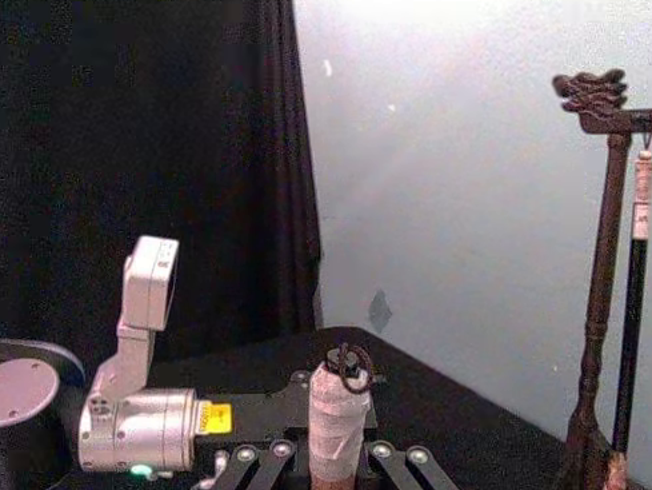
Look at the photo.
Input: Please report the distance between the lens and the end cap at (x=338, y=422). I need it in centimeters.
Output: ~11.5 centimeters
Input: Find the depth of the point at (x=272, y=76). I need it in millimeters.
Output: ~971 millimeters
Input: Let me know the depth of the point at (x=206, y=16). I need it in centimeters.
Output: ~91.2 centimeters
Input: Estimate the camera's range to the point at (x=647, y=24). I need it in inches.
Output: ~17.6 inches
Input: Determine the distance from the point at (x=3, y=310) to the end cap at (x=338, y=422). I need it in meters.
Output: ~0.858 meters
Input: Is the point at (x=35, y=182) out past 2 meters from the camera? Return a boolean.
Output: False
